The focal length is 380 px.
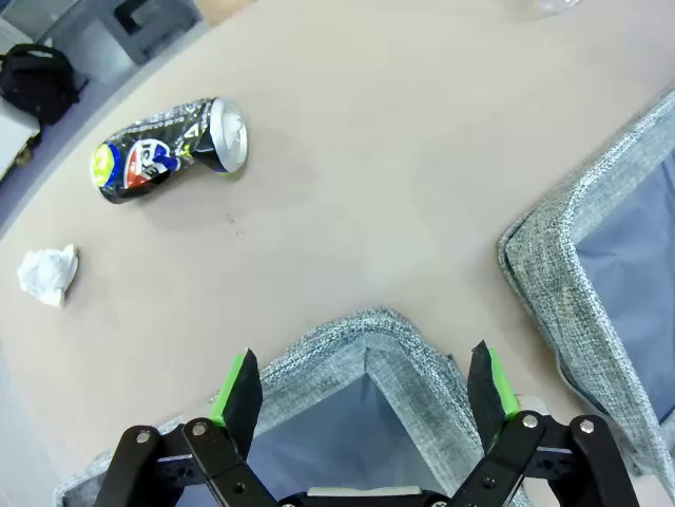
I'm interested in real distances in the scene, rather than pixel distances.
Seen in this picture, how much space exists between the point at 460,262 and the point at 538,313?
61 mm

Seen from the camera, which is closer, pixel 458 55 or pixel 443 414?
pixel 443 414

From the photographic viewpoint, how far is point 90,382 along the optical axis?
270 mm

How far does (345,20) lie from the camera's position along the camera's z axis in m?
0.265

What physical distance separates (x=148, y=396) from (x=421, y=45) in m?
0.340

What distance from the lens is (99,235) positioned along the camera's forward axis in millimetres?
283

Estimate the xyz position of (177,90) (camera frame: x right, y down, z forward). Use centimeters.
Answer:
(-14.0, -14.4, 28.5)

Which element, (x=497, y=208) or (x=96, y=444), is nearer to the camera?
(x=497, y=208)

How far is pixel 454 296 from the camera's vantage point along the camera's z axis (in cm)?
23.0

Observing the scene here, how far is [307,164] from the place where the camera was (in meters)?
0.256

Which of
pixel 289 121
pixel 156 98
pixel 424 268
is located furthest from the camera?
pixel 156 98

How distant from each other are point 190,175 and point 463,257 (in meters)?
0.205

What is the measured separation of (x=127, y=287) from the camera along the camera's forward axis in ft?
0.891

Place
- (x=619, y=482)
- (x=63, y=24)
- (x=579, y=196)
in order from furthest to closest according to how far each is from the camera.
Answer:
(x=63, y=24), (x=579, y=196), (x=619, y=482)

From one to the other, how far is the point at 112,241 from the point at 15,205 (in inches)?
79.84

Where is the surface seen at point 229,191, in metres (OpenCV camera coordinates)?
(-0.080, -0.048, 0.264)

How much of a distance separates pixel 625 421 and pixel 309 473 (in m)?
0.197

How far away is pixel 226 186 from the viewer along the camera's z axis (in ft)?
0.869

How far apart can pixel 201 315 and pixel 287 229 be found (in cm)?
8.7

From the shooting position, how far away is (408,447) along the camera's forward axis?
0.220 meters

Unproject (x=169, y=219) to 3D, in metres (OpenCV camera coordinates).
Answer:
(-0.131, -0.030, 0.271)

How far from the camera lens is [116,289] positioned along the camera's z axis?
0.274 metres
